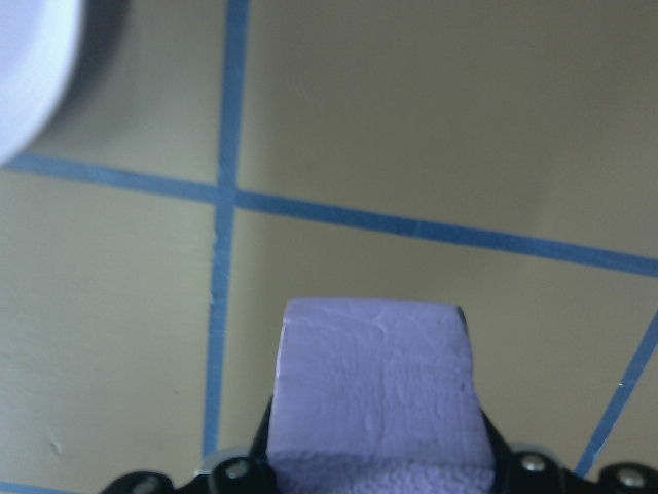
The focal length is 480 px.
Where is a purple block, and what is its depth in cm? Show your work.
Position in the image: (375, 407)
Endpoints: (275, 396), (476, 396)
Size in pixels = 476 - 275 = 201 px
Physical size ~ 5.2 cm
Depth = focal length * physical size / size in pixels = 480 * 5.2 / 201 = 12.4 cm
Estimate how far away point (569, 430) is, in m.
0.290
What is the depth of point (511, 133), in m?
0.219
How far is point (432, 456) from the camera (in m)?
0.109
